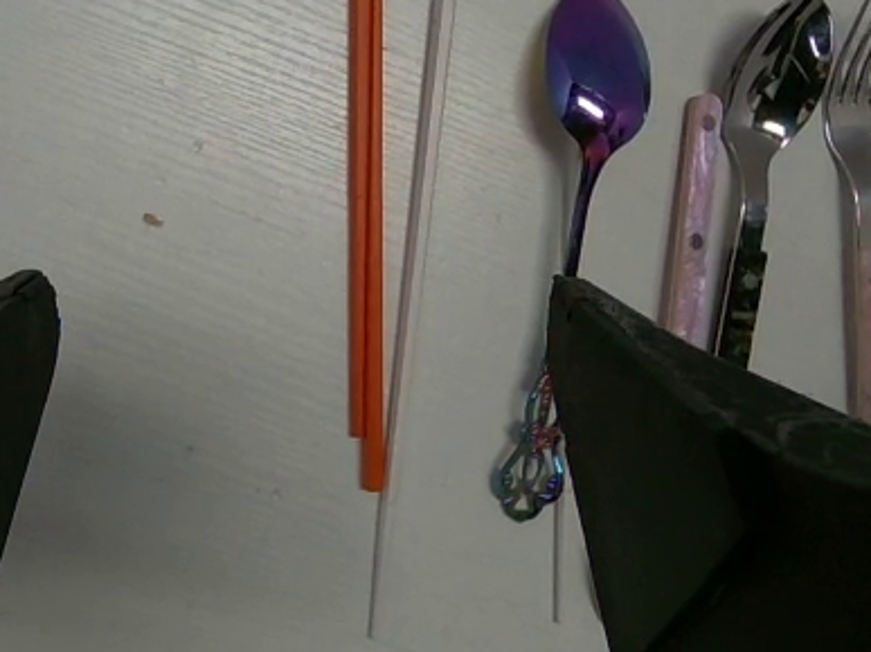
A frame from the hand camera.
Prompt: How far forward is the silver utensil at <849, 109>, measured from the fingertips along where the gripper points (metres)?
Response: 0.173 metres

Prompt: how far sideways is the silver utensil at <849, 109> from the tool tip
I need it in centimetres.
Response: right: 21.5 centimetres

